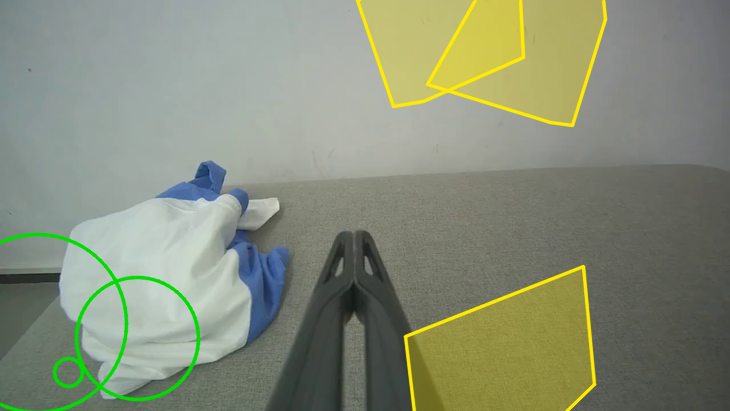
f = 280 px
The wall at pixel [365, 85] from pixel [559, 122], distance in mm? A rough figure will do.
~400mm

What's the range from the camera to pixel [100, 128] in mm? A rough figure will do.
~559mm

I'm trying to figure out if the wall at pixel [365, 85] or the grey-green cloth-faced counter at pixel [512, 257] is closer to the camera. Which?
the grey-green cloth-faced counter

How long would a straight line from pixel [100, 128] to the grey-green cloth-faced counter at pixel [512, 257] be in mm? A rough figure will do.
~772mm

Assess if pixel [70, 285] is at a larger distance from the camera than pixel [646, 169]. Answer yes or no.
no

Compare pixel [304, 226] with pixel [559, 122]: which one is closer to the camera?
pixel [304, 226]

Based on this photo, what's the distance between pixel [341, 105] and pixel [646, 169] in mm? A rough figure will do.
~542mm

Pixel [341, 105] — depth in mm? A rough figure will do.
~546mm

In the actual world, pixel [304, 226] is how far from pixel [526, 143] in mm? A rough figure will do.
~502mm

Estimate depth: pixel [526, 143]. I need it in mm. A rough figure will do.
~592mm

